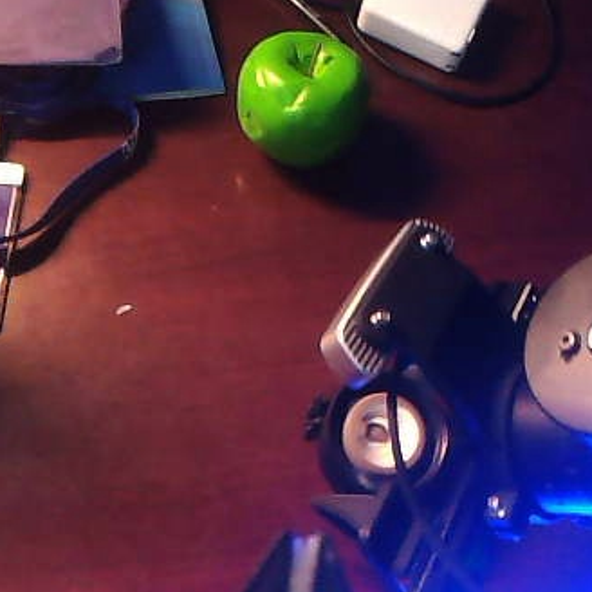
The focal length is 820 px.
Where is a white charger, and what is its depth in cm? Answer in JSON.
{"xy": [423, 8], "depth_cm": 57.6}
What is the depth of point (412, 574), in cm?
30.4
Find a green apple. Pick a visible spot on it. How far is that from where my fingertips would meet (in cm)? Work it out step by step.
Where the fingertips would meet: pixel (303, 547), depth ≈ 9.5 cm
Green apple: pixel (302, 91), depth ≈ 46.5 cm
Ahead = object depth - fingertip depth = 46.5 - 9.5 = 37.0 cm
Right of the fingertips ≈ -3.7 cm
Down from the fingertips ≈ -11.1 cm
Distance = √(ahead² + right² + down²) = √(37.0² + (-3.7)² + (-11.1)²) = 38.8 cm
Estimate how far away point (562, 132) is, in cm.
57.6
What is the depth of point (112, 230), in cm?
47.3
